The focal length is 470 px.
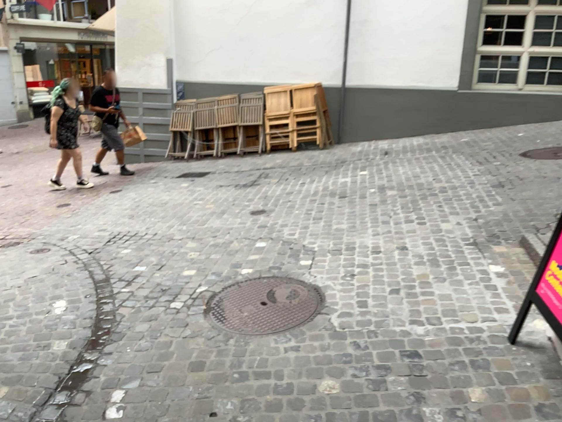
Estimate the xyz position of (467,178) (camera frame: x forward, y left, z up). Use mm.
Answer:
(4824, -1956, 339)

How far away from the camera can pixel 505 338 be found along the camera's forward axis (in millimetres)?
2359

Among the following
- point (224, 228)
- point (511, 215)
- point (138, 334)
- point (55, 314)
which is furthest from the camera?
point (224, 228)

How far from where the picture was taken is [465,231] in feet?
12.0

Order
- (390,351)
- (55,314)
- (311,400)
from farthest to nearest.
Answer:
(55,314) → (390,351) → (311,400)

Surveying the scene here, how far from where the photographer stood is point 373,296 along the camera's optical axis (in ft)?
9.36

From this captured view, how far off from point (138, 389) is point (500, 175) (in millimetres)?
4050

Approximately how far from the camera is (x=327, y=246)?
3662 mm

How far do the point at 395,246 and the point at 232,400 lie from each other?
189cm

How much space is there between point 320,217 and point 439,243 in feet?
3.79

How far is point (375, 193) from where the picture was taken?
15.6ft

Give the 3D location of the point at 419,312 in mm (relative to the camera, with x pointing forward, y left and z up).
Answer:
(2643, -801, -564)

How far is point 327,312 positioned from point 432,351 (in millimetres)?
648

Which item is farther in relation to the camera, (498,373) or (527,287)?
(527,287)

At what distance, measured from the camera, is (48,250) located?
4066 mm

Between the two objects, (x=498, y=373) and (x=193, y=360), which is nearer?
(x=498, y=373)

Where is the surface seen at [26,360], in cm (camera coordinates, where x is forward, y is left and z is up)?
(240, 127, -76)

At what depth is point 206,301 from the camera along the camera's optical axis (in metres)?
2.99

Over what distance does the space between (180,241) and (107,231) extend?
3.02 feet

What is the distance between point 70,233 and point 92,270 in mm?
1176

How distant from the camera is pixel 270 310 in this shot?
9.25 ft

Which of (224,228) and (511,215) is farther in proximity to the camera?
(224,228)

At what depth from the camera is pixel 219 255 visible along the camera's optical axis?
3.72 m
